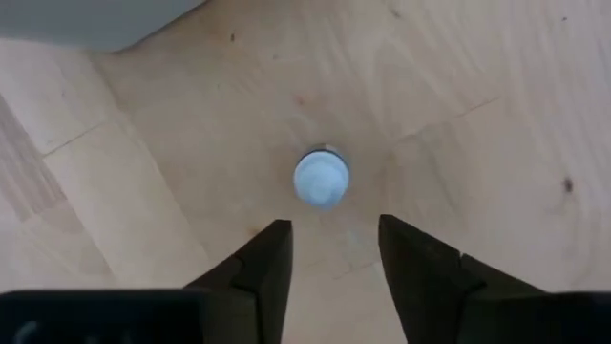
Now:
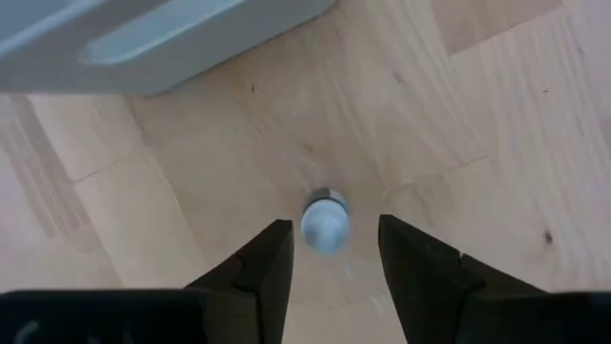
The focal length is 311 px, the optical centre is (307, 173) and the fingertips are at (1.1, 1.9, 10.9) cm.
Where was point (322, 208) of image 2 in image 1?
[317, 161]
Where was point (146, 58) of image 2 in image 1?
out of view
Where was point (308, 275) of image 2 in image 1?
[307, 241]
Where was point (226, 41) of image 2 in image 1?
out of view
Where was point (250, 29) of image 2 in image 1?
out of view
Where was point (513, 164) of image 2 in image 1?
[528, 106]
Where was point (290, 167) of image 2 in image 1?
[281, 124]
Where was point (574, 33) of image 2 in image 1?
out of view
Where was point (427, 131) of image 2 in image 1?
[430, 73]
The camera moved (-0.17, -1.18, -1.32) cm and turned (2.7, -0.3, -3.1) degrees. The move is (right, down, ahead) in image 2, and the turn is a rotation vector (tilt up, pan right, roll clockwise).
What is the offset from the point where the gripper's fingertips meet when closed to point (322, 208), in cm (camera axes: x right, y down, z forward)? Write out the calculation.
In image 1: (317, 161)
Lens distortion: small
With the camera's turn undone = (317, 161) rotated by (-2.7, 0.3, 3.1) degrees = (319, 176)
Shift in y = 176 - 208 = -32 px
Pixels from centre = 176 - 173 = 3 px
Depth = (focal length * move down - pixels from centre * move ahead) / shift = (311 * (-1.18) - 3 * (-1.32)) / (-32) = (-366.98 - (-3.96)) / (-32) = -363.02 / (-32) = 11.3 cm
Right of the camera = (x - centre x) * depth / focal length = (322 - 307) * 11.3 / 311 = 0.5 cm
Down from the camera = (y - centre y) * depth / focal length = (208 - 173) * 11.3 / 311 = 1.3 cm
From the fingertips = (right, down, depth) - fingertips = (0.5, 1.3, 11.3) - (1.1, 1.9, 10.9) = (-0.6, -0.6, 0.4) cm
Between the fingers? maybe
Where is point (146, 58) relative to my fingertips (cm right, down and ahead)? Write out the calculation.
In image 1: out of view, so can't triangulate
Depth by eye ~ 9.4 cm
Right of the camera = (x - centre x) * depth / focal length = (146 - 307) * 9.4 / 311 = -4.9 cm
Down from the camera = (y - centre y) * depth / focal length = (58 - 173) * 9.4 / 311 = -3.5 cm
From the fingertips = (right, down, depth) - fingertips = (-4.9, -3.5, 9.4) - (1.1, 1.9, 10.9) = (-6.0, -5.4, -1.5) cm
Between the fingers? no
